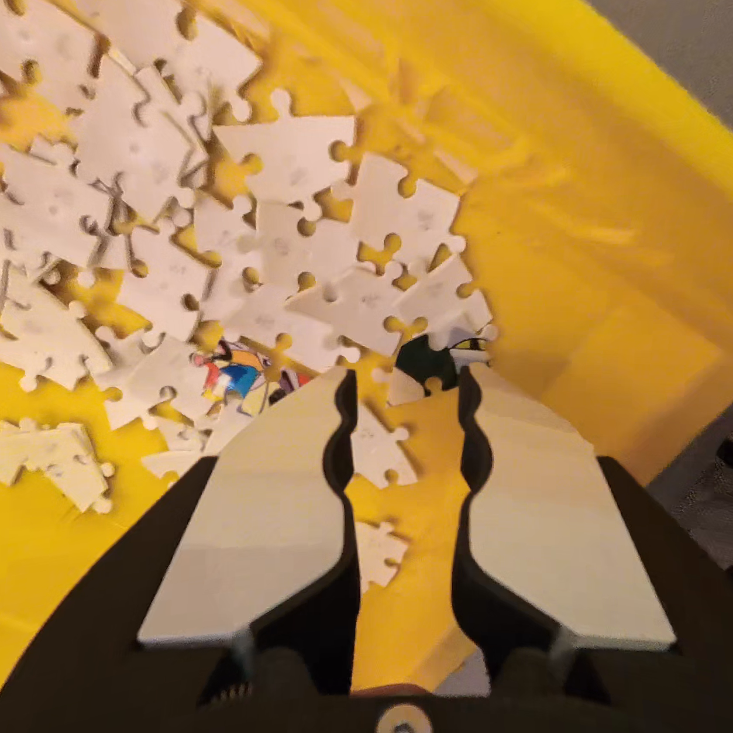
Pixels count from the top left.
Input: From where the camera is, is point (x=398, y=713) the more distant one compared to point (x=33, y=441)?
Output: No
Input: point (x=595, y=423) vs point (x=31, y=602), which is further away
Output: Point (x=31, y=602), by depth.
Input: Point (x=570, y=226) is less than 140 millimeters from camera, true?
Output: Yes
